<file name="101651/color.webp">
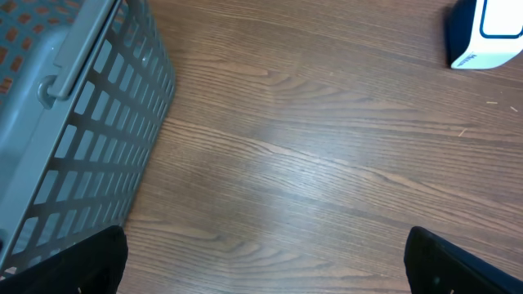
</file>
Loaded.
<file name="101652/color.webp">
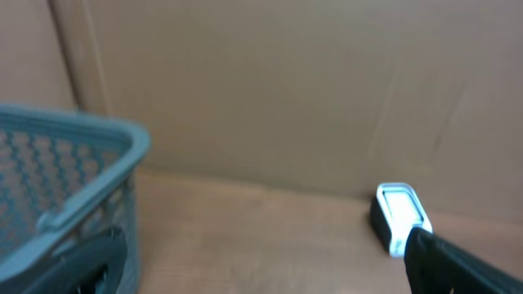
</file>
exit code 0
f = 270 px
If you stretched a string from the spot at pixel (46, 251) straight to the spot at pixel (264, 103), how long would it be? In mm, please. around 476 mm
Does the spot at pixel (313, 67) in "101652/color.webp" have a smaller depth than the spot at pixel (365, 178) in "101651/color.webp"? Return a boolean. false
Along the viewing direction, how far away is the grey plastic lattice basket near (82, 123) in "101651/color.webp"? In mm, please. around 219 mm
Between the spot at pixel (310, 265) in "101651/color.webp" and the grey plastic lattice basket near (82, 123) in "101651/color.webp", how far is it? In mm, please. around 365 mm
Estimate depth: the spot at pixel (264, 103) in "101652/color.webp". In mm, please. around 608 mm
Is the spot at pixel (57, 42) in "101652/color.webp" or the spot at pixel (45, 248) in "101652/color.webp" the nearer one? the spot at pixel (45, 248) in "101652/color.webp"
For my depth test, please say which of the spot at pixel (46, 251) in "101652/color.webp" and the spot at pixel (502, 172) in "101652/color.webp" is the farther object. the spot at pixel (502, 172) in "101652/color.webp"
